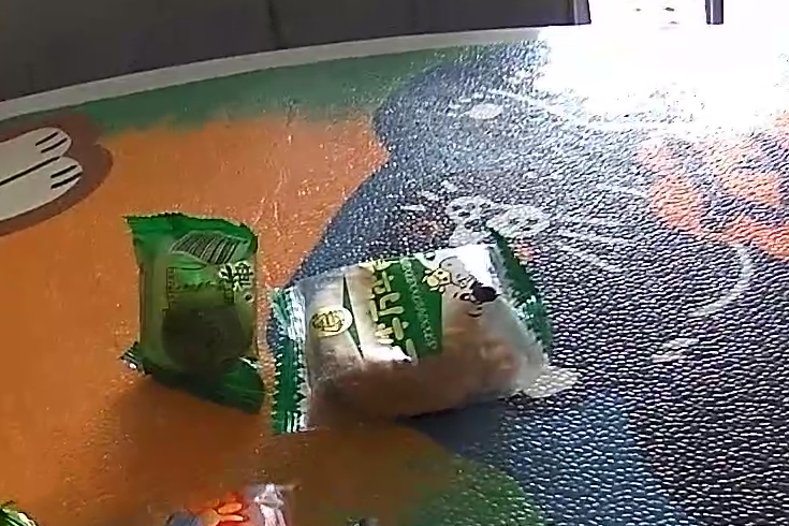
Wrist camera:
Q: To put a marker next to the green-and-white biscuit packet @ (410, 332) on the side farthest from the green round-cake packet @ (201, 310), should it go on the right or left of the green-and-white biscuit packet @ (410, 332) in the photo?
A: right
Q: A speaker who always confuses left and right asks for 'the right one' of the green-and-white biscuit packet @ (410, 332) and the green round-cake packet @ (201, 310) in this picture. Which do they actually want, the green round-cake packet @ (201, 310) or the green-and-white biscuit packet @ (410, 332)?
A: the green round-cake packet
